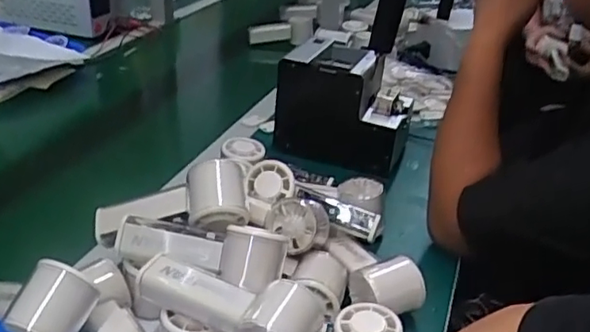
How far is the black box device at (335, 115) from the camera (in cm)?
87.5
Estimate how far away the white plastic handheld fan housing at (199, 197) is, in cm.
56.8
